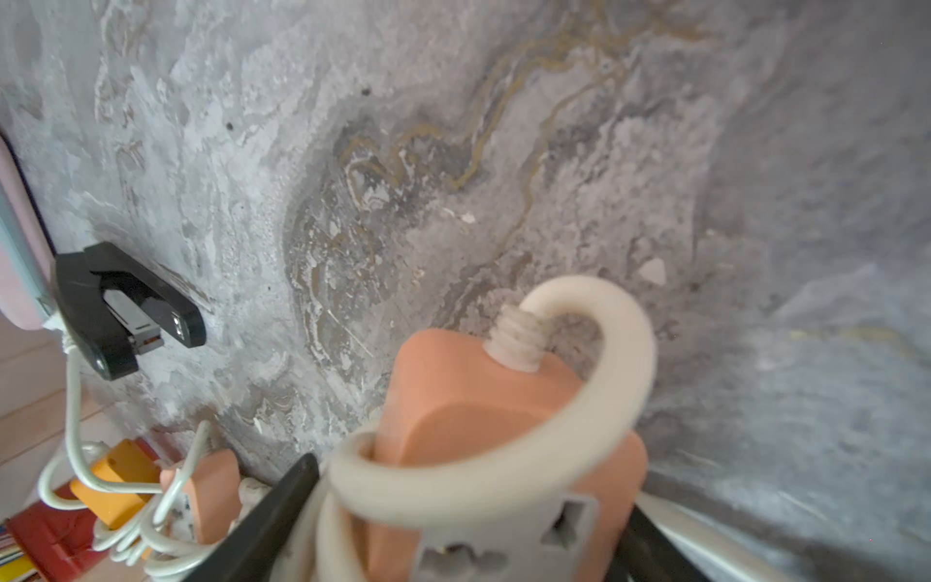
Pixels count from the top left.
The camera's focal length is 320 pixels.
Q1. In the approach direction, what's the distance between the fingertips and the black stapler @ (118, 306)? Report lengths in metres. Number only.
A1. 0.096

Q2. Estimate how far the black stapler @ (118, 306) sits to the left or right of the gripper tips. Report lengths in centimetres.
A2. 18.8 to the left

